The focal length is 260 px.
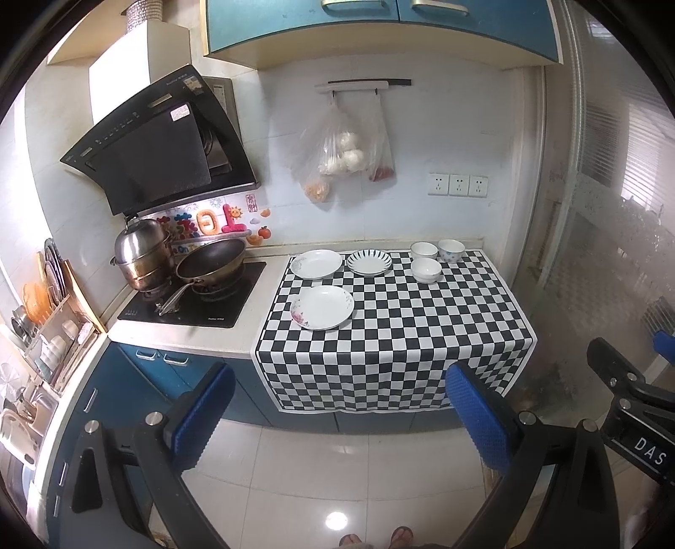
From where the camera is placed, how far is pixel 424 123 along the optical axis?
0.725m

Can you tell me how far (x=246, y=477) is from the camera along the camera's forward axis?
92.7 centimetres

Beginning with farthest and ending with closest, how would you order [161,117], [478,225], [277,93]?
[478,225]
[277,93]
[161,117]

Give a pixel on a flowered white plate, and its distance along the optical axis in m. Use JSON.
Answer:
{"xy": [322, 307], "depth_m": 0.789}

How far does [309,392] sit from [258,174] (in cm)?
78.8

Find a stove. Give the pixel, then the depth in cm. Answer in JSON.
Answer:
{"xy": [194, 296], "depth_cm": 89.4}

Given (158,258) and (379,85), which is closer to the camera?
(379,85)

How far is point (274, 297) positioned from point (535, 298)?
3.055 feet

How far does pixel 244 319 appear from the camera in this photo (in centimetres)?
78.1

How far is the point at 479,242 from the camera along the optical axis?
0.978 metres

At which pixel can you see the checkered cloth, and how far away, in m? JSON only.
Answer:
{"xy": [405, 330], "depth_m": 0.686}

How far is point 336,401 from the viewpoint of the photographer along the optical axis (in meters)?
0.765

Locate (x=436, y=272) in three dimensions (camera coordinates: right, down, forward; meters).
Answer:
(0.320, -0.038, 0.819)

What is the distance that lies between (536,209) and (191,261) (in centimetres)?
129.6

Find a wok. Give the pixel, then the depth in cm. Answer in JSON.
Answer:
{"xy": [211, 260], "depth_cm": 94.6}

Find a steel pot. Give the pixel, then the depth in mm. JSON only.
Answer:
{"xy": [144, 258], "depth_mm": 790}

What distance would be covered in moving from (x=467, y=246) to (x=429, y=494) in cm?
109.7

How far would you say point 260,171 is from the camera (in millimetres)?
880

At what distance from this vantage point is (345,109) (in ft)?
2.312

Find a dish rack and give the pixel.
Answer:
[51, 313]

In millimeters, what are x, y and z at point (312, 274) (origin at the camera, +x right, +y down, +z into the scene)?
(-96, -34, 936)

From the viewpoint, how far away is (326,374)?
2.221 ft

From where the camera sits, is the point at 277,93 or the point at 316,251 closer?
the point at 277,93
